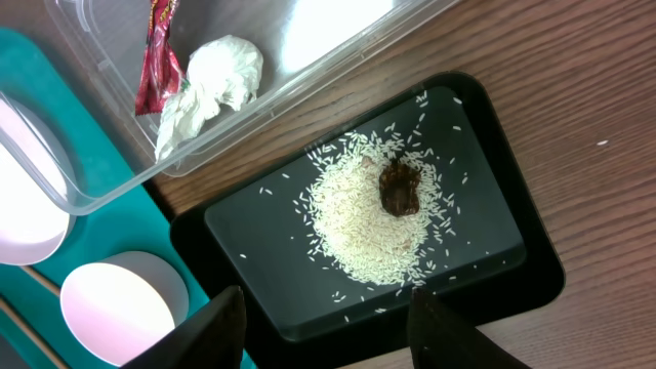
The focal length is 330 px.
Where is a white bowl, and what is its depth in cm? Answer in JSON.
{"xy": [124, 298], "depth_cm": 31.1}
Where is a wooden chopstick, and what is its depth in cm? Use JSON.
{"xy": [35, 337], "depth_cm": 41.6}
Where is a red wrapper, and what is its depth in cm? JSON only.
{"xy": [162, 75], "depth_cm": 25.2}
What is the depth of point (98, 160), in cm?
32.0
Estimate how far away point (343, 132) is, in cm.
26.9
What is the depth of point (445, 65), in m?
0.243
